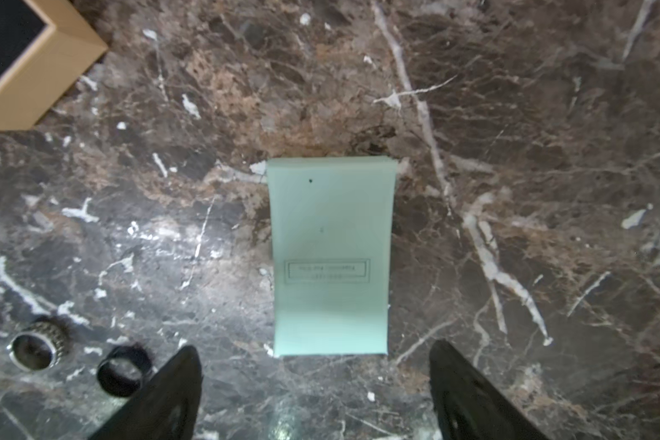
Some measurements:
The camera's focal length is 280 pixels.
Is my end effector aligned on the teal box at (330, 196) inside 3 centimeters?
Nope
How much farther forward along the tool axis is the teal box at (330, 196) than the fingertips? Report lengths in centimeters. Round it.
3 centimeters in the pointing direction.
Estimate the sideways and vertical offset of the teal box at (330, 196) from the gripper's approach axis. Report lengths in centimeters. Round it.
Go 1 centimeter right and 4 centimeters up.
